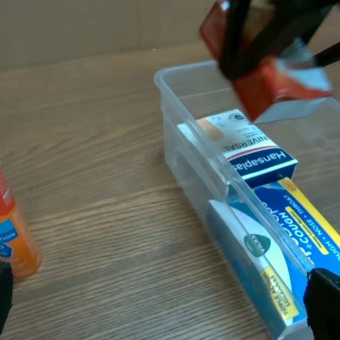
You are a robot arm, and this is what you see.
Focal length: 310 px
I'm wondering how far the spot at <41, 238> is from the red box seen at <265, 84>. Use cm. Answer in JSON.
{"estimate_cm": 22.4}
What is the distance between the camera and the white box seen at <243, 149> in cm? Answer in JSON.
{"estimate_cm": 29.7}
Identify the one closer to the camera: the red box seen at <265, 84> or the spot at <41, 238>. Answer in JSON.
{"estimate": "red box seen at <265, 84>"}
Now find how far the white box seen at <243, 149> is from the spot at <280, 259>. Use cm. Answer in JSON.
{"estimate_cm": 11.4}
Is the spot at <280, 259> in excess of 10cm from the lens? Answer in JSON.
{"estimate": true}
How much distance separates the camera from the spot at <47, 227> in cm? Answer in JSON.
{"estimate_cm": 28.1}
